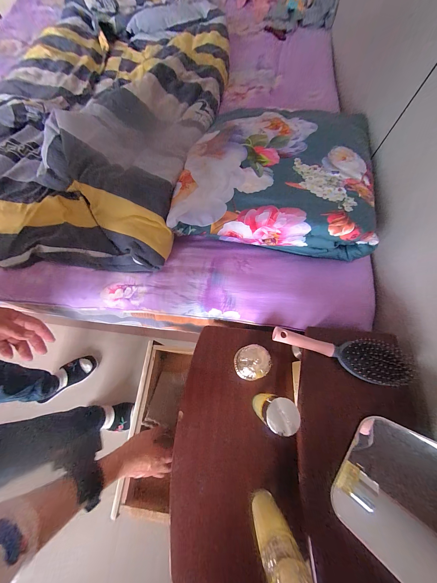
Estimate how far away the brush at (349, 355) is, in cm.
34.9
